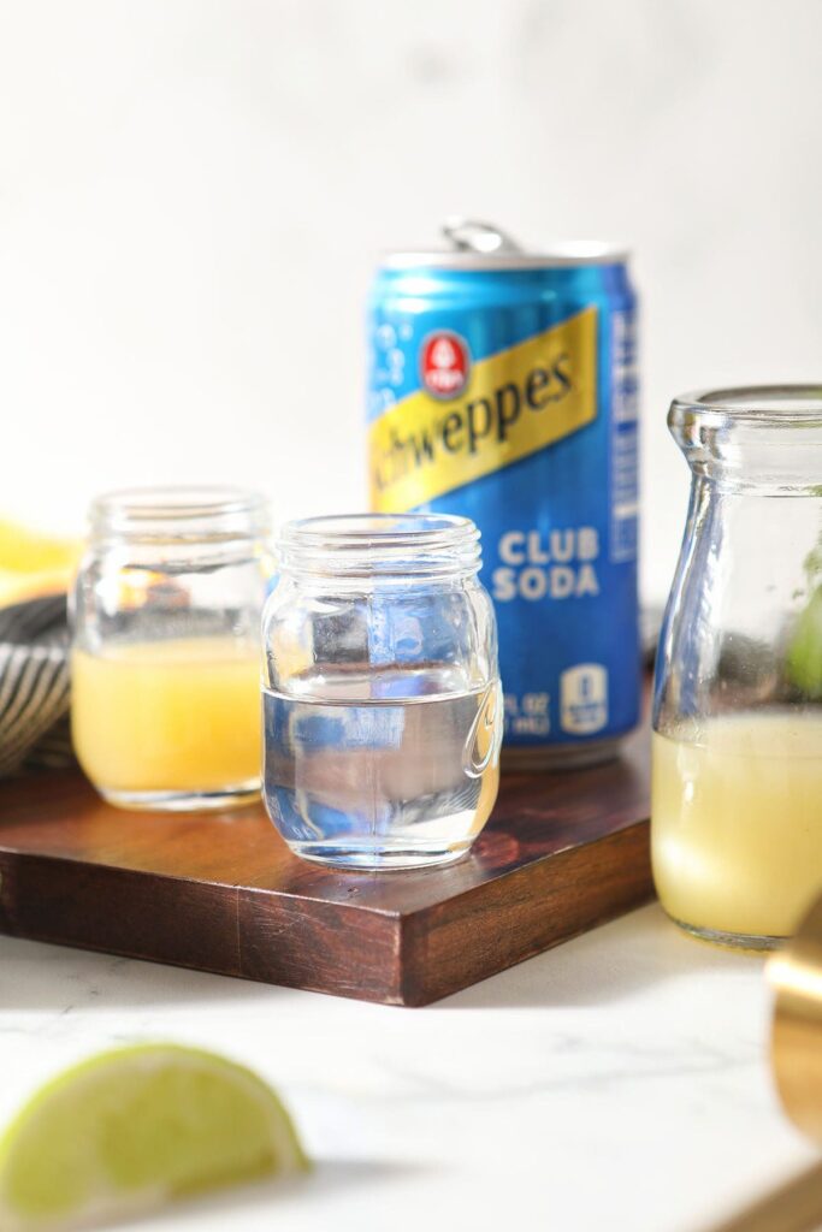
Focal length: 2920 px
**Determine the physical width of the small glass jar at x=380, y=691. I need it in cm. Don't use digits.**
four centimetres

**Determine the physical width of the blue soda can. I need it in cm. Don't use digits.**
six centimetres

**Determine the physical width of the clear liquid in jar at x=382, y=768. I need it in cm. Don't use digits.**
four centimetres

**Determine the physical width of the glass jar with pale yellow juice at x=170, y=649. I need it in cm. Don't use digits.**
four centimetres

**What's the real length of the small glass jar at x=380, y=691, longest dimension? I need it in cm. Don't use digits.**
seven centimetres

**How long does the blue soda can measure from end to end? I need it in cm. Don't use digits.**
eleven centimetres

